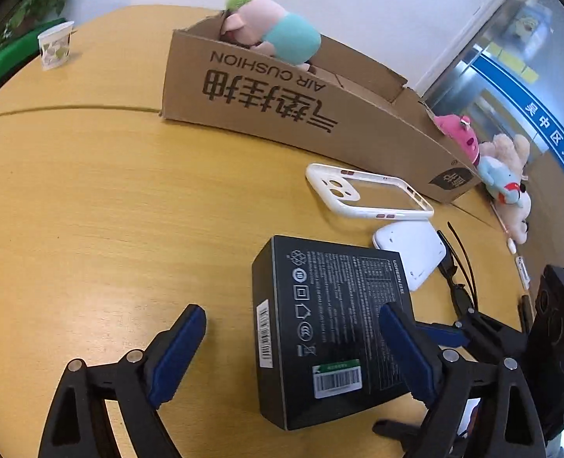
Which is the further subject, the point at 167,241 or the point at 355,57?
the point at 355,57

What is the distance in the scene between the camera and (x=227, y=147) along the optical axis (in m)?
0.205

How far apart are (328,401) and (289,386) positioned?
0.023m

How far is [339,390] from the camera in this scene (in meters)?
0.098

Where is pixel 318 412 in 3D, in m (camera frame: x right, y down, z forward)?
(0.017, 0.087, 0.089)

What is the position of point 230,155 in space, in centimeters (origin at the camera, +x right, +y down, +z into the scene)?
(-4.5, -6.4, 20.1)

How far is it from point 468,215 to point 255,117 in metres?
0.451

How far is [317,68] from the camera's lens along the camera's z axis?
1.393ft

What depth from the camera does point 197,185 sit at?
0.567 feet

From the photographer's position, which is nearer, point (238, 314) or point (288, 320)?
point (288, 320)

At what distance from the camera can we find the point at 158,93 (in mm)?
210

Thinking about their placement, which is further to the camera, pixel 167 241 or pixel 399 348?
pixel 167 241

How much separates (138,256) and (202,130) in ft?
0.440

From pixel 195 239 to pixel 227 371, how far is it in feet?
0.281

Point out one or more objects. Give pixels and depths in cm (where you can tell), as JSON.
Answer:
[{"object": "white phone case", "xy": [368, 198], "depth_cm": 24.4}, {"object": "yellow table", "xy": [96, 221], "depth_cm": 12.7}, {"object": "plush pig", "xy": [275, 34], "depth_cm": 28.9}, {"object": "black product box", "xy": [329, 330], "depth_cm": 11.3}, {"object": "paper cup", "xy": [55, 46]}, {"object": "long cardboard box", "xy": [290, 108], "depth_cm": 19.3}]

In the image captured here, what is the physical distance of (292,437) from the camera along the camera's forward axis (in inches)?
4.14

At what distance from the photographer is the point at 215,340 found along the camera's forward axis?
12.4cm

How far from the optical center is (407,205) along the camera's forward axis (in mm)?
271
